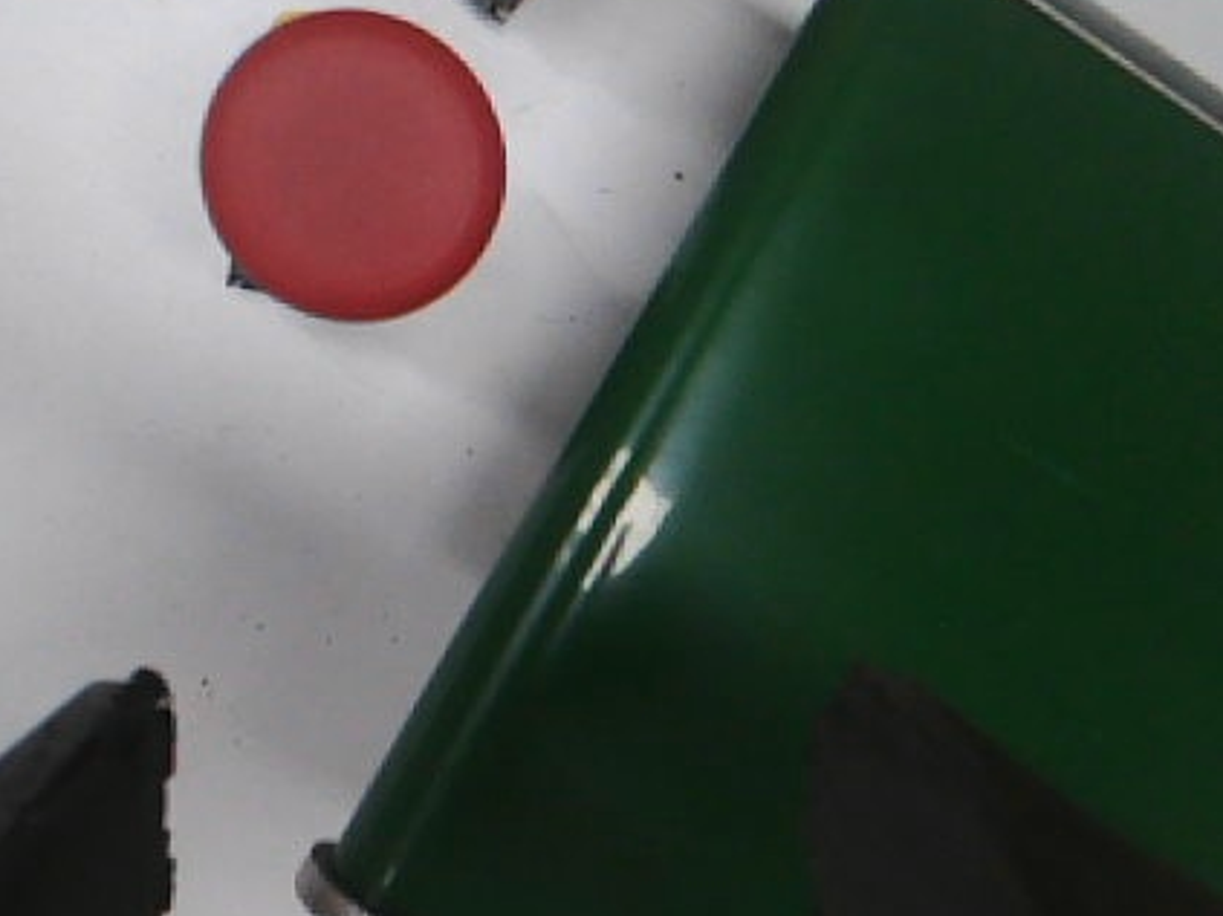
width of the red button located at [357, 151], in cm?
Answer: 3.8cm
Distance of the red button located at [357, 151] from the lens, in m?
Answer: 0.178m
